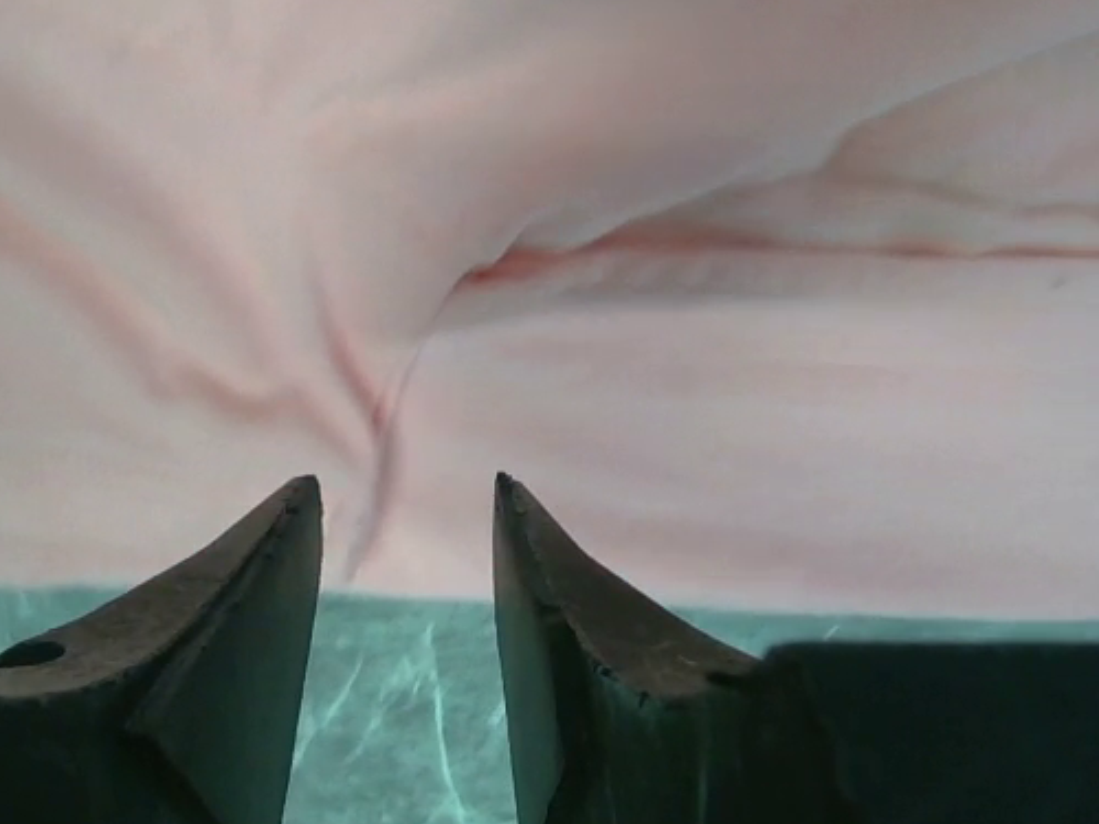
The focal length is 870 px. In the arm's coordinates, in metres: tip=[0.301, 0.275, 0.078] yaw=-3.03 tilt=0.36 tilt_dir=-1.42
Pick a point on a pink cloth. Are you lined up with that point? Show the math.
Pink cloth: at (684, 201)
Where the gripper would land: (419, 340)
Gap right in the image ≈ 0.058 m
Gap up in the image ≈ 0.034 m
Image right, in the arm's axes = (cos(yaw), sin(yaw)) = (cos(-3.03), sin(-3.03)) = (-0.994, -0.111)
Image up, in the arm's axes = (-sin(yaw), cos(yaw)) = (0.111, -0.994)
Move = gap right * image right + gap up * image up = 0.058 * (-0.994, -0.111) + 0.034 * (0.111, -0.994) = (-0.054, -0.040) m
Goal = tip + move = (0.301, 0.275) + (-0.054, -0.040) = (0.247, 0.235) m
Length of the move = sqrt((-0.054)^2 + (-0.040)^2) = 0.067 m
Lined up (within 0.02 m)? 0.067 >= 0.02, so no
